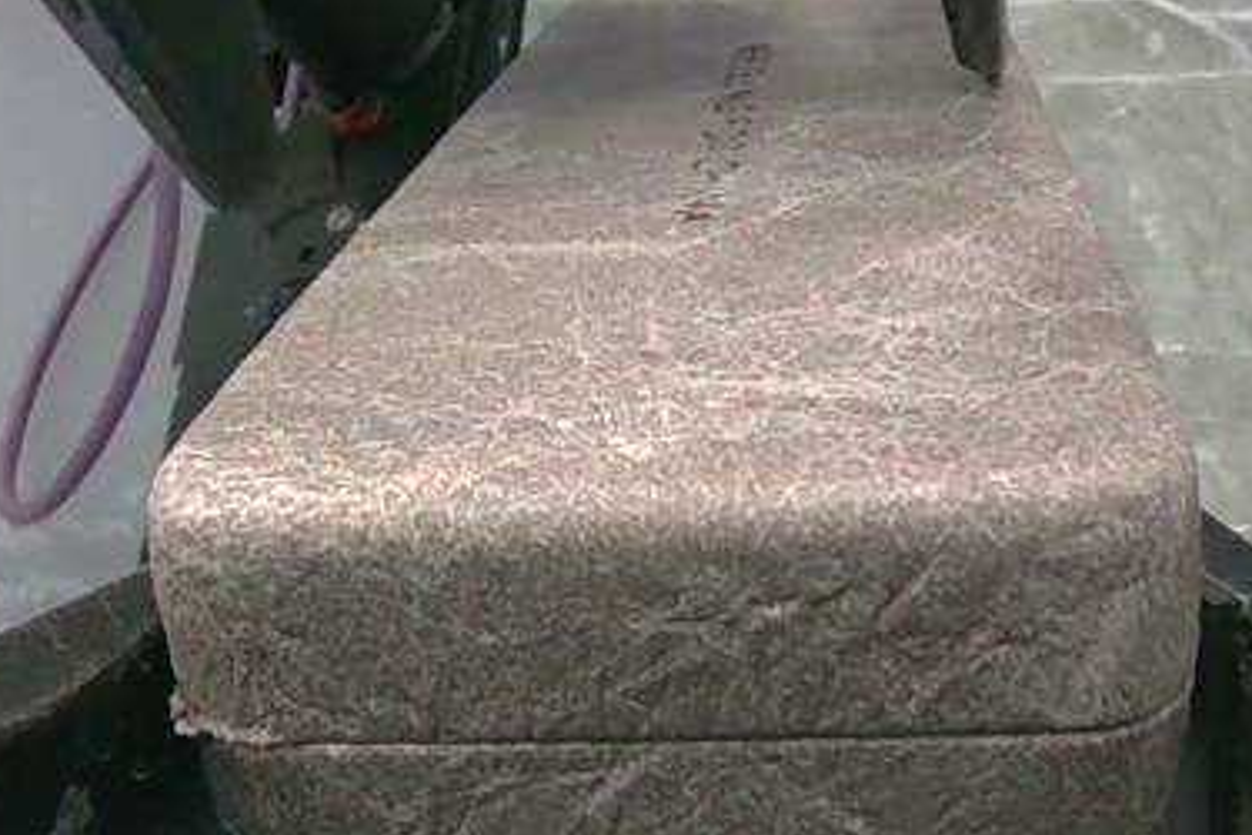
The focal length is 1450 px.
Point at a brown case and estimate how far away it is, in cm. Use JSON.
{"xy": [676, 502], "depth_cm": 8.3}
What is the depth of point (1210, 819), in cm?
9.3
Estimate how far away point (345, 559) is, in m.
0.08
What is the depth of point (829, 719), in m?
0.09
